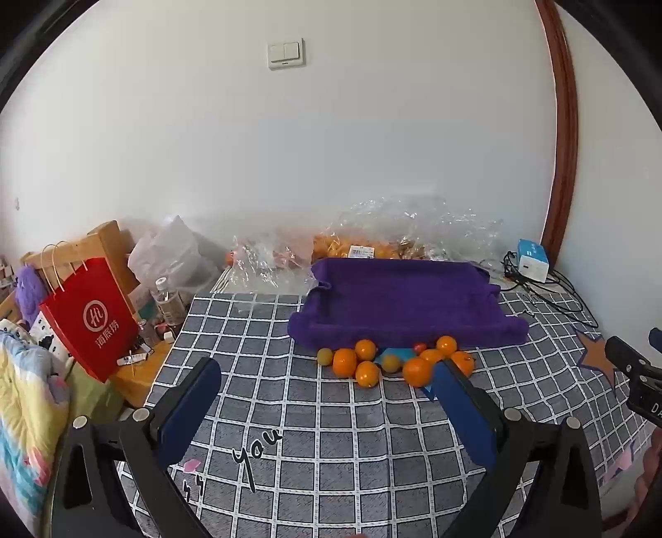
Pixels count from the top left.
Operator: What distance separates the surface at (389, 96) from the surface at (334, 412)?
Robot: ~647 millimetres
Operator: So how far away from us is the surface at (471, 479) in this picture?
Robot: ~189 millimetres
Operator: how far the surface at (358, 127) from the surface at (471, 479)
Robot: ~684 millimetres
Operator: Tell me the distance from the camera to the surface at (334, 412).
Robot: ~284 millimetres
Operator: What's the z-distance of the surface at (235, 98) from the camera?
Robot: ~476 millimetres
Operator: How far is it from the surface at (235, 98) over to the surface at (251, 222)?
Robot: ~349 millimetres
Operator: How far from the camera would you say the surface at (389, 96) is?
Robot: ~465 millimetres
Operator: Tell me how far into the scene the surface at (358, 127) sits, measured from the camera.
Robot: ~518 millimetres
